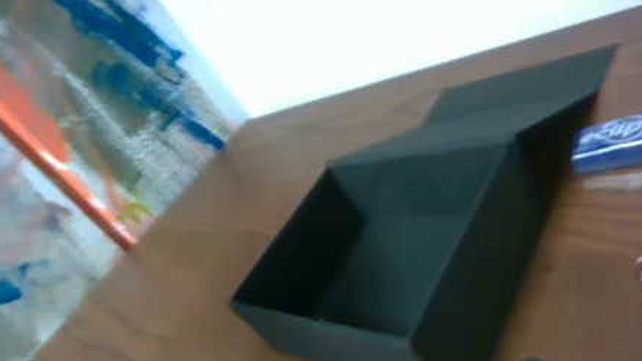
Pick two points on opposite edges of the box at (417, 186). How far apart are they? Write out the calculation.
True size ≈ 19.0 cm
Endpoints: (345, 157), (538, 235)
Apparent size = √((538 − 345)² + (235 − 157)²) = 208 px
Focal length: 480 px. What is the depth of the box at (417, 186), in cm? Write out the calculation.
Distance = focal length × true size ÷ apparent size = 480 × 19.0 ÷ 208 = 43.8 cm
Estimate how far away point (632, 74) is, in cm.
43.8
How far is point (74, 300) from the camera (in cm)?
94.3
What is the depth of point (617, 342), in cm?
28.0
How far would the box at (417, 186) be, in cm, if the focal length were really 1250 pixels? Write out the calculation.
Distance = focal length × true size ÷ apparent size = 1250 × 19.0 ÷ 208 = 114.2 cm
